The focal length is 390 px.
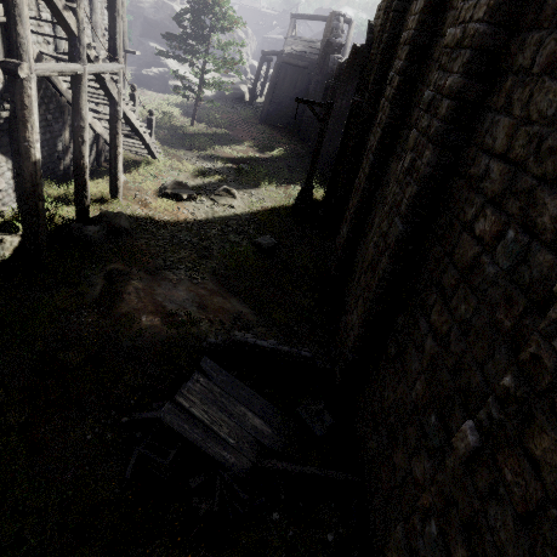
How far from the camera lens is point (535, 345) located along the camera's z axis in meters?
3.01

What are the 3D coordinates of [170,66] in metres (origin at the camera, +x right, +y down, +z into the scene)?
(-9.79, -19.09, 32.42)

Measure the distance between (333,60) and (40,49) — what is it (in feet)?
55.0

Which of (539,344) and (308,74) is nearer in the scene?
(539,344)

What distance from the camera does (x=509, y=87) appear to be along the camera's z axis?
4.83m

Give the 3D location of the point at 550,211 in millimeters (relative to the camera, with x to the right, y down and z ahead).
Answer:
(2474, -636, 3710)

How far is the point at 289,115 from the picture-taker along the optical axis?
29.7 m

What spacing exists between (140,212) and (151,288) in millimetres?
4653

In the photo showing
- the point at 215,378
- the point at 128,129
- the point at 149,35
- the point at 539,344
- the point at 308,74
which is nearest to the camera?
the point at 539,344

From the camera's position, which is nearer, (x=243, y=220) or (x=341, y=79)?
(x=243, y=220)

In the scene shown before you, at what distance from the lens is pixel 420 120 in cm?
674

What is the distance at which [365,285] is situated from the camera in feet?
26.3

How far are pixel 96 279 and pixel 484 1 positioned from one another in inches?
393

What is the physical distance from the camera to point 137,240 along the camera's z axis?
1239 centimetres

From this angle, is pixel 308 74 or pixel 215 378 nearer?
pixel 215 378

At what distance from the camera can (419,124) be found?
6764mm

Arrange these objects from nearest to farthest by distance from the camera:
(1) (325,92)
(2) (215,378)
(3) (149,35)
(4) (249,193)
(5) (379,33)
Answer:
(2) (215,378), (5) (379,33), (4) (249,193), (1) (325,92), (3) (149,35)

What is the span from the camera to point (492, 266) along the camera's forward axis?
14.7 feet

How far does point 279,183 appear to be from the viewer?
777 inches

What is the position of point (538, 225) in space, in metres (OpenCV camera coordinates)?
(2.44, -0.53, 3.84)

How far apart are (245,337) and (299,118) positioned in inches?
993

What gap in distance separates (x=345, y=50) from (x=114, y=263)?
84.7ft

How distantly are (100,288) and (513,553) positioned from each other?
9.58m
